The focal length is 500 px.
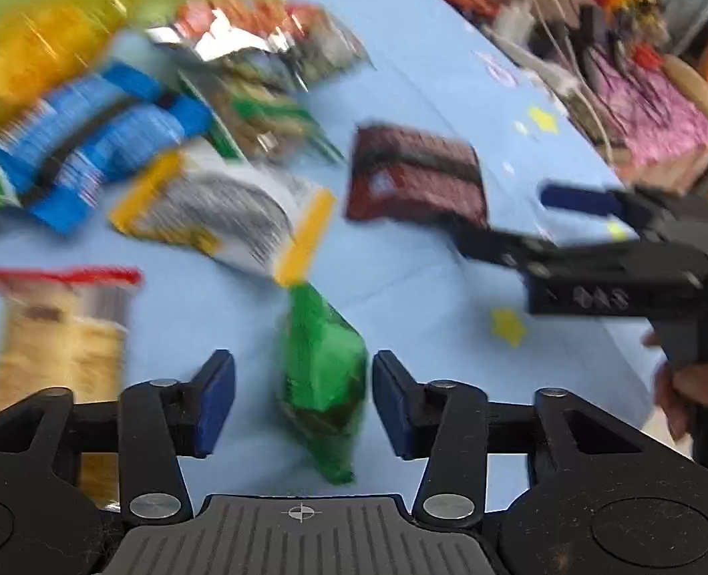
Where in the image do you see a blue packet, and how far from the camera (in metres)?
(97, 133), 0.176 metres

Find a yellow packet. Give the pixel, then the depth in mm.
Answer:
(31, 60), 166 mm

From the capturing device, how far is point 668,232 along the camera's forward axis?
0.216 m

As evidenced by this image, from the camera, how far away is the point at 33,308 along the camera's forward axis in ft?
0.446

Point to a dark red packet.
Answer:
[415, 177]

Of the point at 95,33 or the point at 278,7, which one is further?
the point at 278,7

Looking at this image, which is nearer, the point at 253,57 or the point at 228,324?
the point at 228,324

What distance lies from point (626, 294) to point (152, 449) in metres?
0.173

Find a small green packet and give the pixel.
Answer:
(321,380)

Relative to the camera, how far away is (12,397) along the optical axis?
11.9cm

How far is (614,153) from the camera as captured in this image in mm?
735

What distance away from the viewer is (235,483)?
0.157m

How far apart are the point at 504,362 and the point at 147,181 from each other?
0.188 metres

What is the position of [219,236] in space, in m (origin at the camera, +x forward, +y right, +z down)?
(0.192, -0.053, -0.020)

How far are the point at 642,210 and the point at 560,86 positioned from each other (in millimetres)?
588

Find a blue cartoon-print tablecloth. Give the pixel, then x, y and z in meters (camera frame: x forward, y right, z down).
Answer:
[431, 47], at (0.420, 0.076, -0.220)

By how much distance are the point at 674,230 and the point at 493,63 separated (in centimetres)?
31.8

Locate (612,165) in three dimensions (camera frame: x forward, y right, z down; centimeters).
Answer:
(72.6, 43.0, -19.1)

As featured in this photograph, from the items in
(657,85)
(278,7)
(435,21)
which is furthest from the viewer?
(657,85)

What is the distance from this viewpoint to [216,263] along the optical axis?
0.202m

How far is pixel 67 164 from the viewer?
0.548ft

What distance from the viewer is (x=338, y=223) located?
0.802ft

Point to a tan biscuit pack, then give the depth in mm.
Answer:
(64, 334), 136 mm
